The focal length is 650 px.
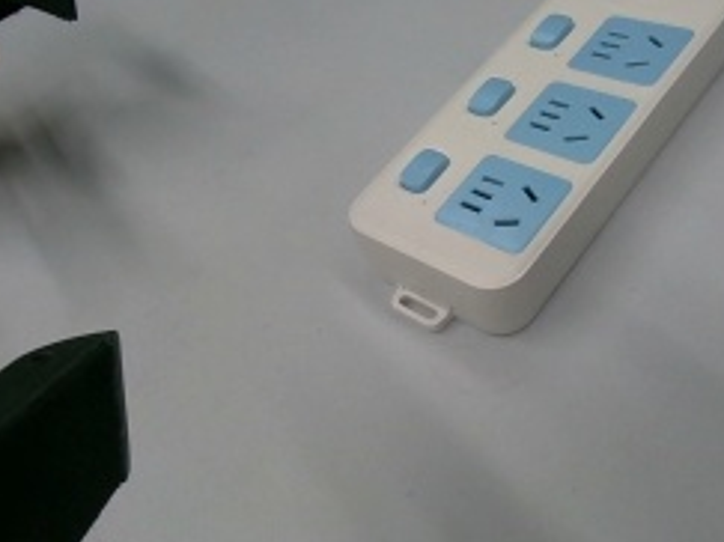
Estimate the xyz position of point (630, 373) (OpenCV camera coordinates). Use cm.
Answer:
(8.2, 3.2, 19.6)

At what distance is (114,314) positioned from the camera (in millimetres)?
277

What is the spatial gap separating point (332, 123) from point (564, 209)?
14.2cm

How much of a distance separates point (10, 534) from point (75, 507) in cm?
1.3

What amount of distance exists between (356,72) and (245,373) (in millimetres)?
170

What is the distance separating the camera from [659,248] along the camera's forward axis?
22.0 cm

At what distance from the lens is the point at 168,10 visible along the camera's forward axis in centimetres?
43.4

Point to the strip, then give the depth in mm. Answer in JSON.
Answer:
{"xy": [549, 138], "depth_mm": 224}

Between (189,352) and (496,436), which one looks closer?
(496,436)

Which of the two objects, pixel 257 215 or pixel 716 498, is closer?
pixel 716 498

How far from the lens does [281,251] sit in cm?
27.1

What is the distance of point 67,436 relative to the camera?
78mm

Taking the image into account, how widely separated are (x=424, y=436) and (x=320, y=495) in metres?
0.038

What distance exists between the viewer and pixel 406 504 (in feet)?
0.630

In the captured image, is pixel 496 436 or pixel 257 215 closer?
pixel 496 436

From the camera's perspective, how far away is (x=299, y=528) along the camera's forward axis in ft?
0.647

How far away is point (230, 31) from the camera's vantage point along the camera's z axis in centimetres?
39.4

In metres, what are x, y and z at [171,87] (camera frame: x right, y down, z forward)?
(-0.108, -0.104, 0.375)
